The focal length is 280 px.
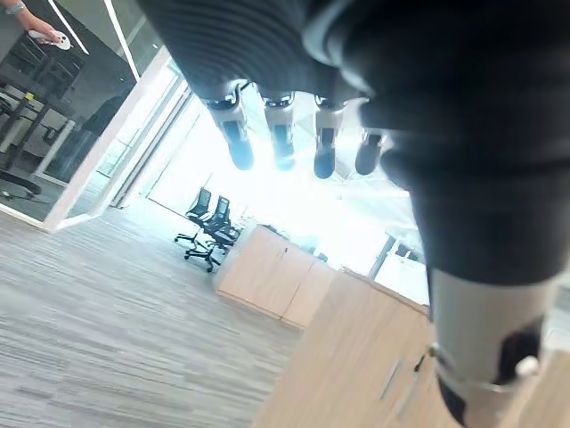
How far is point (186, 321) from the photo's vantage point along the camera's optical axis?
5.476ft

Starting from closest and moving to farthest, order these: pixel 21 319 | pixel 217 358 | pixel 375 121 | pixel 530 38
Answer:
pixel 530 38 → pixel 375 121 → pixel 21 319 → pixel 217 358

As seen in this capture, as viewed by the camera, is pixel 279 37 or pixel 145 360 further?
pixel 145 360

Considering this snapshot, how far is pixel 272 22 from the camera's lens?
0.067 meters

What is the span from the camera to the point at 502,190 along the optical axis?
52 millimetres

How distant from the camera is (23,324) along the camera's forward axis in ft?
3.305

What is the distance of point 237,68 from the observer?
0.083 metres

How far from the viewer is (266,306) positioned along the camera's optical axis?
255.3cm

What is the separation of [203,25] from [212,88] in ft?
0.076

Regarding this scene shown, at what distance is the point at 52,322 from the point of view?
3.619 ft

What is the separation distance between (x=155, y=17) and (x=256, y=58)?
2.7 centimetres

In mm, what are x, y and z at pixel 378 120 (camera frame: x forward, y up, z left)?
(62, 24, -19)

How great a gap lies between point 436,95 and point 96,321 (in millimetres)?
1561

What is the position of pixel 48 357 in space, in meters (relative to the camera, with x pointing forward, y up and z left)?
(0.940, -0.428, 0.818)

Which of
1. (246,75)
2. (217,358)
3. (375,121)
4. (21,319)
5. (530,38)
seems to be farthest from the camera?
(217,358)

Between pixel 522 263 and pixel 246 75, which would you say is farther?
pixel 246 75

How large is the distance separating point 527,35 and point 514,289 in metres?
0.048

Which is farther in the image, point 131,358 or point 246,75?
point 131,358

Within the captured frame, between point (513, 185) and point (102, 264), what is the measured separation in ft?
6.884

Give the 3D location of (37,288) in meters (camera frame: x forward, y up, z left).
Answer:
(1.236, -0.258, 1.121)

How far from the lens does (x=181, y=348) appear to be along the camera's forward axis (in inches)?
55.22

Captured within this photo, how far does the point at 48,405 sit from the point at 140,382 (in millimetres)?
310

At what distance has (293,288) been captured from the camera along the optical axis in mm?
2620
